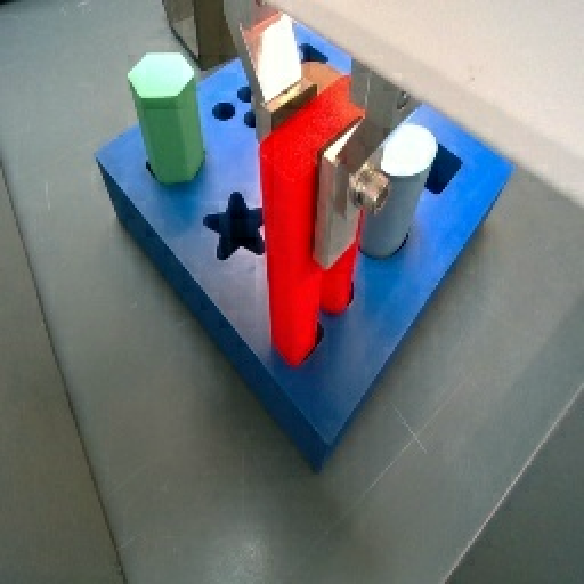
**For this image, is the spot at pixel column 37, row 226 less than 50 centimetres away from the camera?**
Yep.

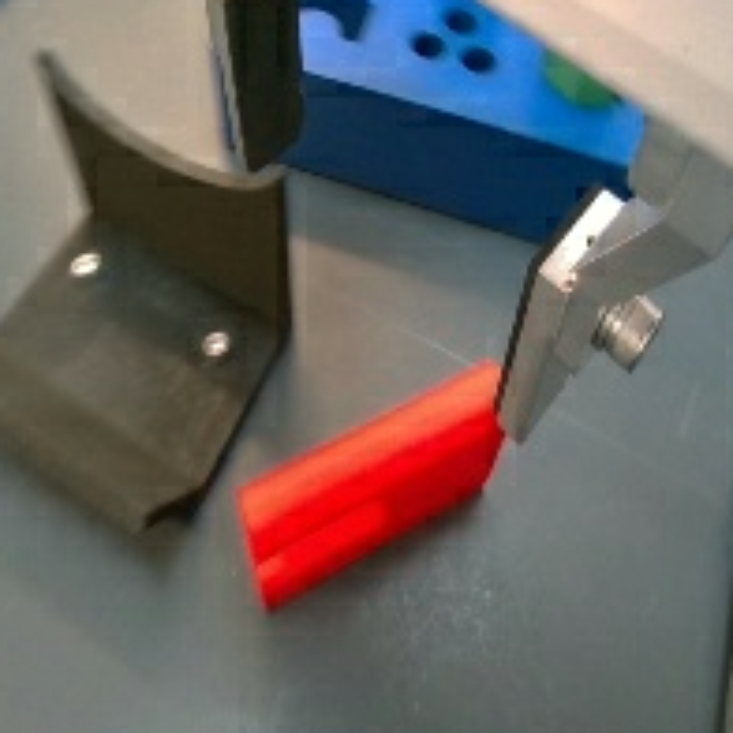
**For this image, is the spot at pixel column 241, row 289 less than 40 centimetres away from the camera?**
Yep.

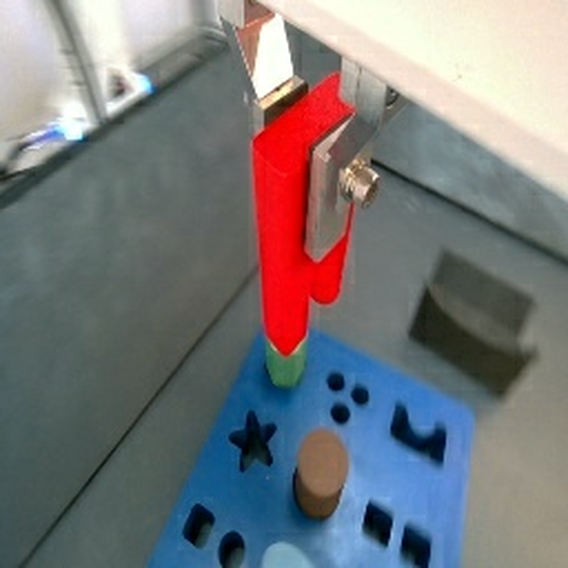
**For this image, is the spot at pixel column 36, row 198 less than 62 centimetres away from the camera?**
Yep.

